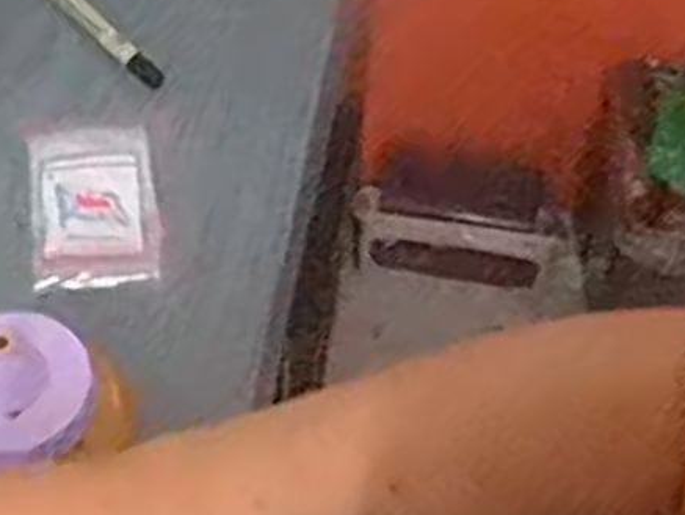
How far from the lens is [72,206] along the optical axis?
729mm

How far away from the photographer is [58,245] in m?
0.718

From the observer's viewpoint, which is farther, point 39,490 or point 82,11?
point 82,11

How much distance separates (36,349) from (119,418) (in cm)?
4.7

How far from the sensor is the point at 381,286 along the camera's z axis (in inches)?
66.47

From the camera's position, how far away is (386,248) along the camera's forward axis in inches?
65.39

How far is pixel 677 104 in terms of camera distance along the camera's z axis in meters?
1.385

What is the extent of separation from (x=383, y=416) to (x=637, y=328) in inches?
3.43

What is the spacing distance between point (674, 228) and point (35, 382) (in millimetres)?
1062

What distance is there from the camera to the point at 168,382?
75.2 cm

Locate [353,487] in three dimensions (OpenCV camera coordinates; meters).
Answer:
(0.003, 0.063, 0.345)

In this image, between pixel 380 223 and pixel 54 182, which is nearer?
pixel 54 182

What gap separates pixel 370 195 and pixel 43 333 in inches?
46.24

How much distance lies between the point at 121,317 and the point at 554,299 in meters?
1.119

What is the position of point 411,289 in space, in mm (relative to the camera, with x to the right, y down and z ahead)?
(94, 44, 1702)

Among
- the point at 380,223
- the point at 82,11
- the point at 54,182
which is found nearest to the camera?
the point at 54,182

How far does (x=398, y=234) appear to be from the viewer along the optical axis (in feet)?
5.368

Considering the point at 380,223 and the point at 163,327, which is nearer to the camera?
the point at 163,327

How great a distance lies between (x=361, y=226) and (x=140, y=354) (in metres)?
0.905

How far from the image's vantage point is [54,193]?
73.3 centimetres

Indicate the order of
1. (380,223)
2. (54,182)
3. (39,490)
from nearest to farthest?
(39,490), (54,182), (380,223)

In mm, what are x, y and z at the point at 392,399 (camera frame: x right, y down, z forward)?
(15, 42, 373)

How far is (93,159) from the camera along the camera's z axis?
2.500 ft
